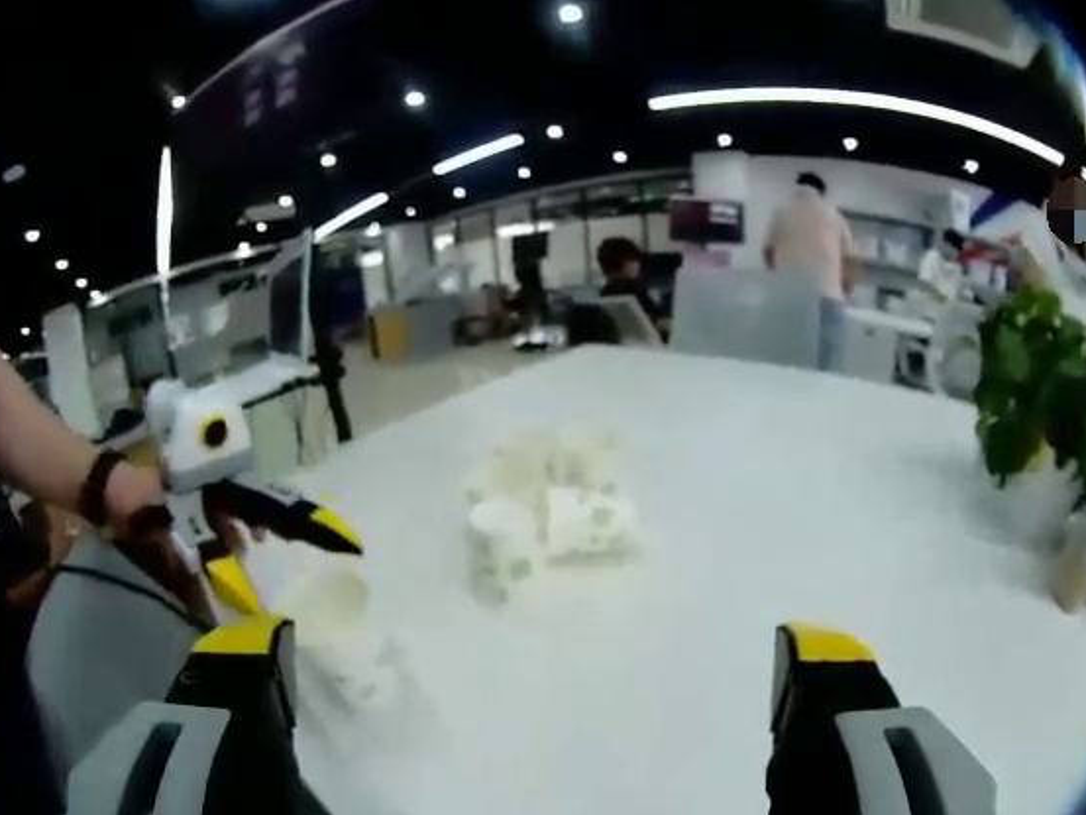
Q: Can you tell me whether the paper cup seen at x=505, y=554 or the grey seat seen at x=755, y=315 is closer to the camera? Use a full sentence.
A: Comparing how far the paper cup seen at x=505, y=554 and the grey seat seen at x=755, y=315 are from the camera, the nearer is the paper cup.
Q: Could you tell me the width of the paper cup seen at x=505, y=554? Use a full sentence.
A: The width of the paper cup seen at x=505, y=554 is 55 mm.
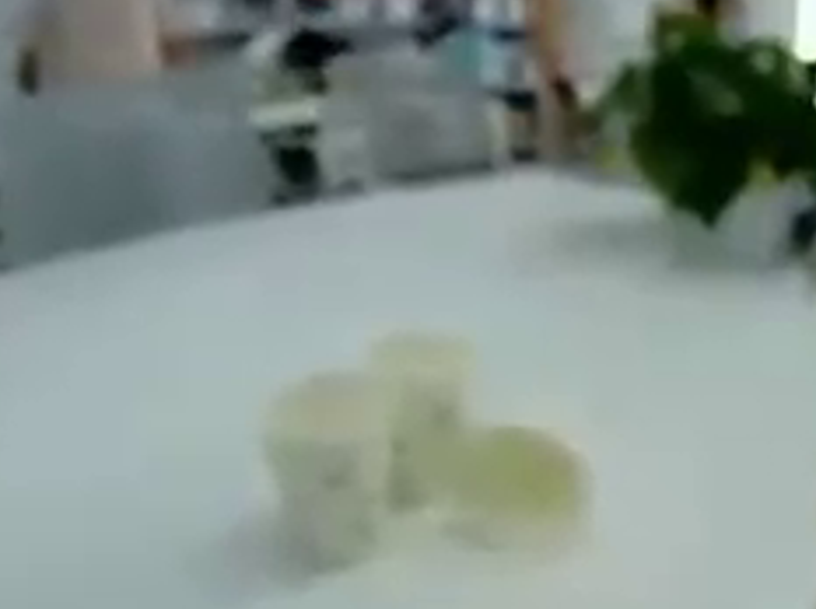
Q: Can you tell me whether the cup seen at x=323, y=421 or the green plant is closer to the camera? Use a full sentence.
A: Comparing how far the cup seen at x=323, y=421 and the green plant are from the camera, the nearer is the cup.
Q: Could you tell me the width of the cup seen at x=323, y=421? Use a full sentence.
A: The width of the cup seen at x=323, y=421 is 57 mm.
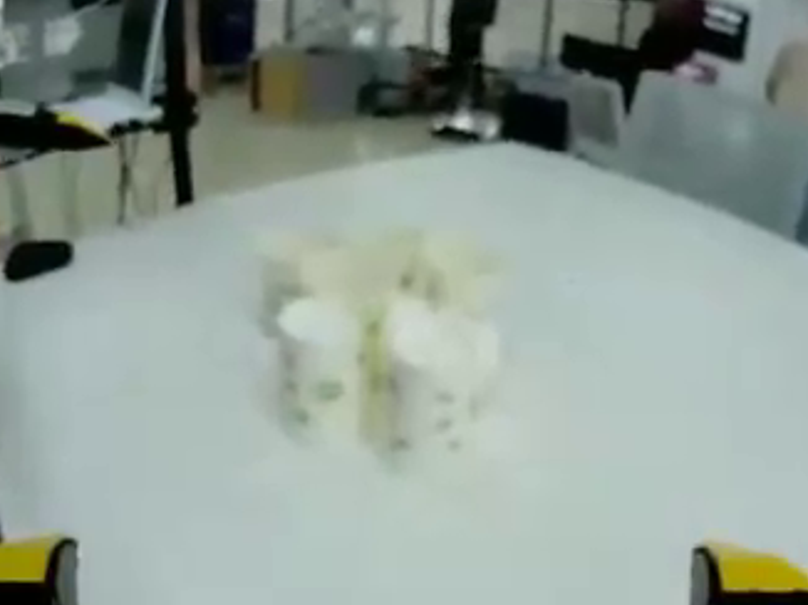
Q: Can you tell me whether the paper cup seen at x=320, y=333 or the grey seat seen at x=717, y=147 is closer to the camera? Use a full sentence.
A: Comparing how far the paper cup seen at x=320, y=333 and the grey seat seen at x=717, y=147 are from the camera, the nearer is the paper cup.
